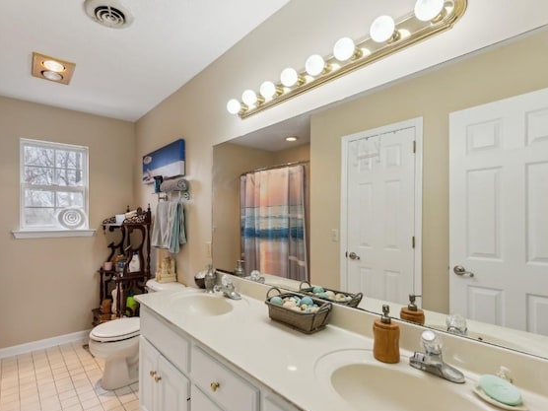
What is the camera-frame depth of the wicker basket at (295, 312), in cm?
116.2
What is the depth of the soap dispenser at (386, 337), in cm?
93.0
